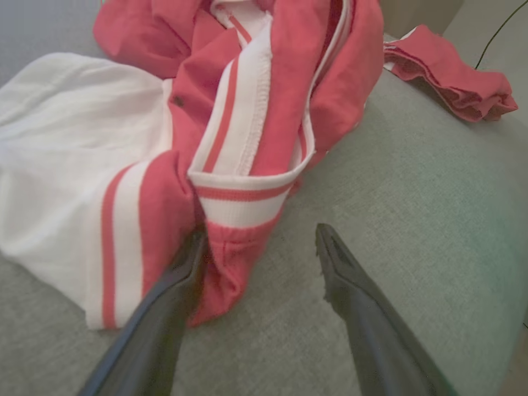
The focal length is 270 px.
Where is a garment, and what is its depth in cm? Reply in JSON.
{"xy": [474, 91], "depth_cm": 27.1}
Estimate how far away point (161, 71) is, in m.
0.15
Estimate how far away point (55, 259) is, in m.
0.09
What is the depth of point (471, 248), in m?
0.19
